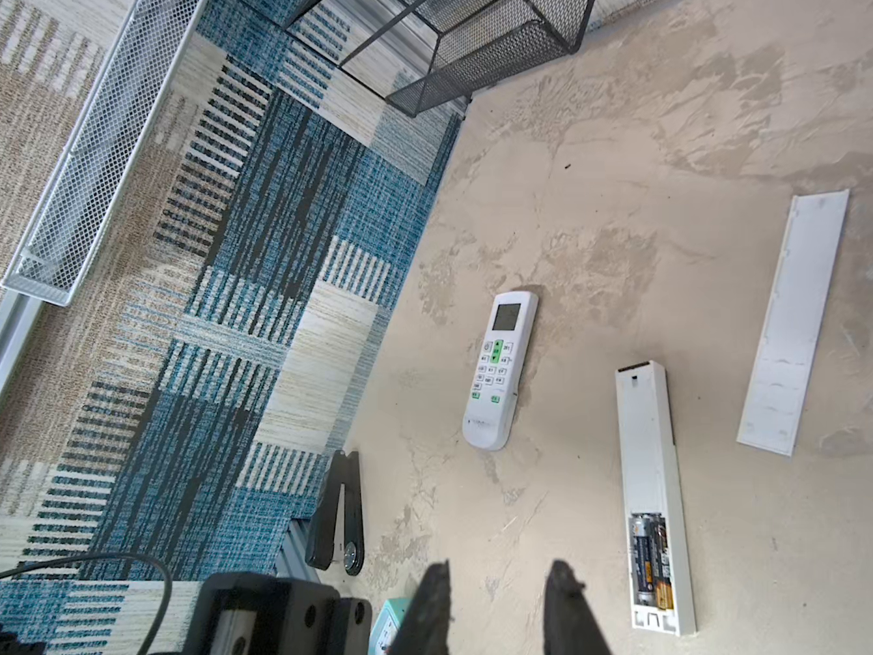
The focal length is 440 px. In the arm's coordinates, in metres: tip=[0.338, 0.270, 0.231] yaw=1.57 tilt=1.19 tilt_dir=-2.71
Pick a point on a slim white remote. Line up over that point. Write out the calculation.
Slim white remote: at (499, 365)
Where the gripper would land: (801, 601)
Offset right in the picture ≈ -0.192 m
Offset up in the picture ≈ 0.192 m
Picture right, in the arm's axes = (cos(yaw), sin(yaw)) = (cos(1.57), sin(1.57)) = (0.001, 1.000)
Picture up, in the arm's axes = (-sin(yaw), cos(yaw)) = (-1.000, 0.001)
Move = offset right · picture right + offset up · picture up = -0.192 · (0.001, 1.000) + 0.192 · (-1.000, 0.001) = (-0.192, -0.192) m
Goal = tip + move = (0.338, 0.270) + (-0.192, -0.192) = (0.146, 0.078) m
Distance to move = √((-0.192)² + (-0.192)²) = 0.272 m
Lined up to begin with (within 0.02 m)? 0.272 ≥ 0.02, so no
